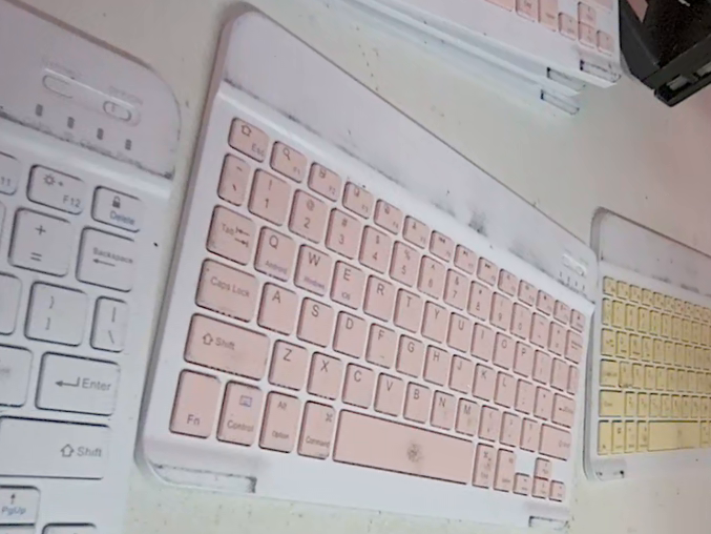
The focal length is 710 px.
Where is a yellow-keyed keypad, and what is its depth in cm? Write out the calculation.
Position in the image: (671, 344)
Endpoints: (666, 450), (670, 294)
Size in pixels = √((670 - 666)² + (450 - 294)²) = 156 px
Actual size ≈ 10.1 cm
Depth = focal length · actual size / size in pixels = 710 · 10.1 / 156 = 46.0 cm
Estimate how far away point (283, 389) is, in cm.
25.2
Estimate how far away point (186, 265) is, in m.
0.222
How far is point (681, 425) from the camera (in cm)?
49.7
